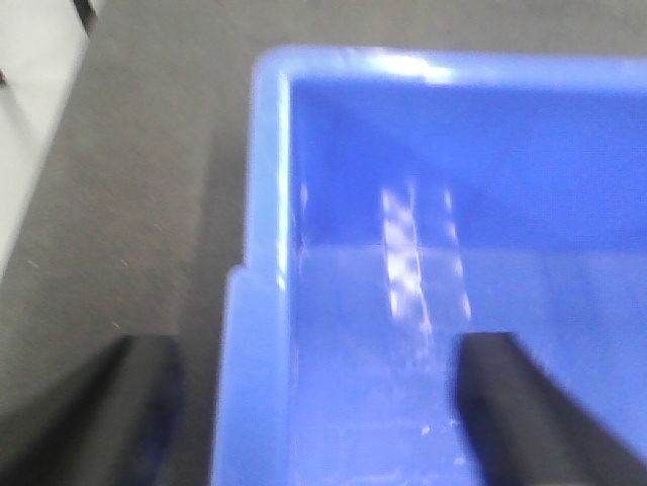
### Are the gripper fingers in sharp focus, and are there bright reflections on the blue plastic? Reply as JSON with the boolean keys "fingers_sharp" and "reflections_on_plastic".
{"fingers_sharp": false, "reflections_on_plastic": true}

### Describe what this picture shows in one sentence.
A close view from above of a shiny blue plastic container on a dark grey-brown surface, with two blurry dark gripper fingers at the bottom of the frame.

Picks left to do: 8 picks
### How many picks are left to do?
There are 8 picks left to do.

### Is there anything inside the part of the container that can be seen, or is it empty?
The visible part of the container looks empty.

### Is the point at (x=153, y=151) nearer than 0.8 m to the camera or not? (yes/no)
yes

